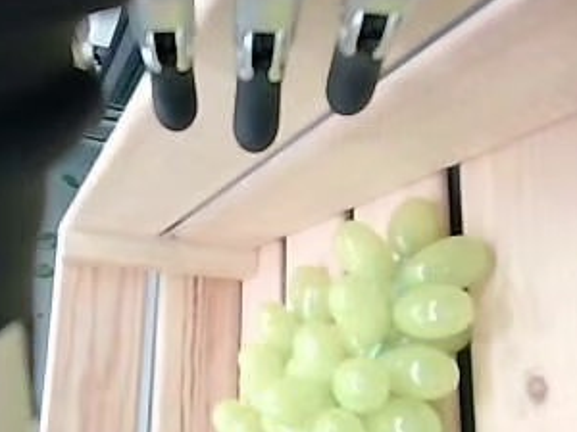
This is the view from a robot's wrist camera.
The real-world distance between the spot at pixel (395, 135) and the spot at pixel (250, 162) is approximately 6.3cm.
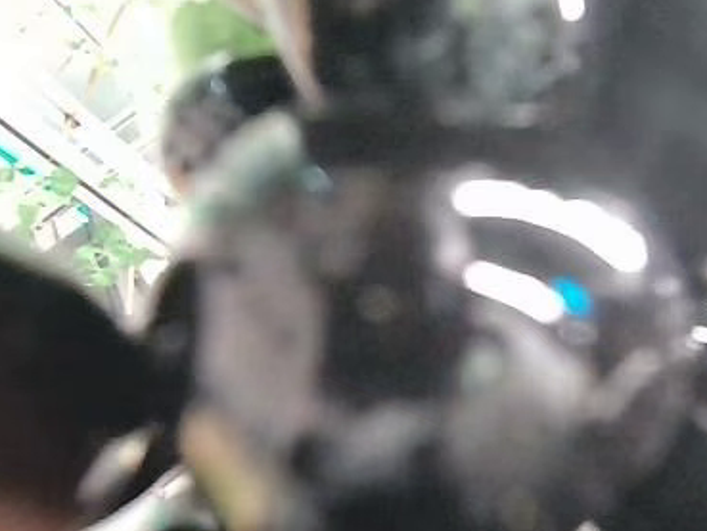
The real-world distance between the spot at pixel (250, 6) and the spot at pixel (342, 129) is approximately 2.4cm.
